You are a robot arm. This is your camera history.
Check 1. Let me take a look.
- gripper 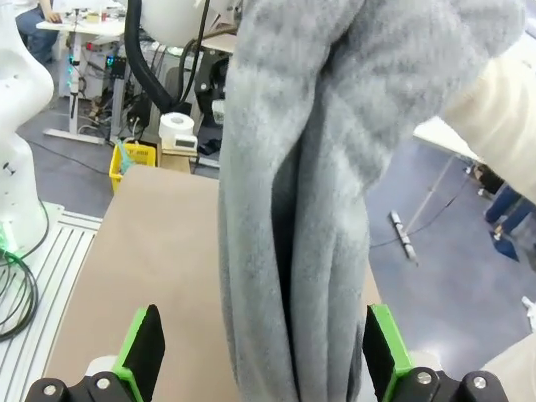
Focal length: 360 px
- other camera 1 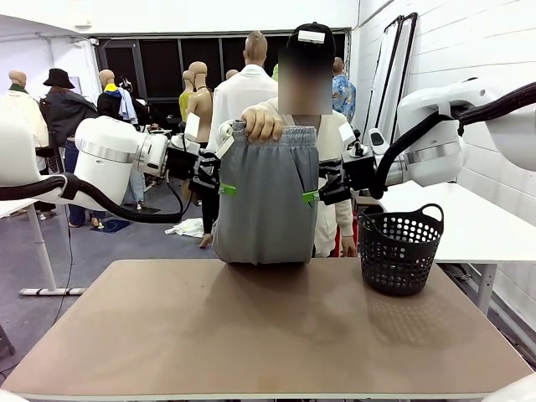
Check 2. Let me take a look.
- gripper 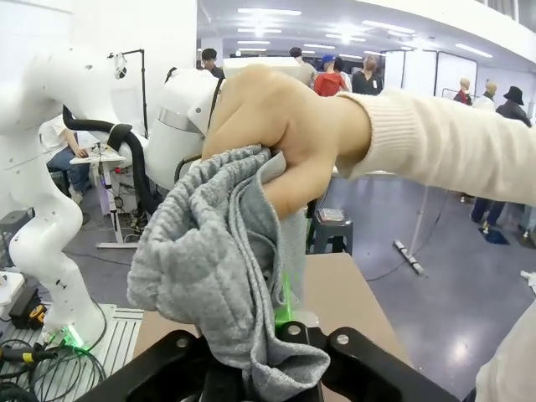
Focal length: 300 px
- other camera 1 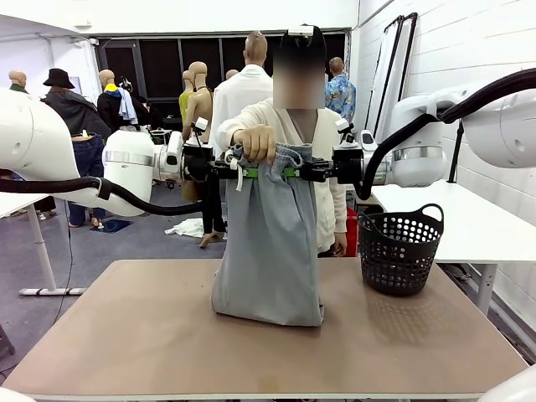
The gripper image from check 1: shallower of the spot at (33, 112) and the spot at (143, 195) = The spot at (33, 112)
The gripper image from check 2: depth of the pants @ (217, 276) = 0.09 metres
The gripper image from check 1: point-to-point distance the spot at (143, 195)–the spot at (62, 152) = 1.80 metres
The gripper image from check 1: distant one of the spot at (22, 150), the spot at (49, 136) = The spot at (49, 136)
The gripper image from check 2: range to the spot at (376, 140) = 0.21 metres
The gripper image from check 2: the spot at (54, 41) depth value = 2.67 metres
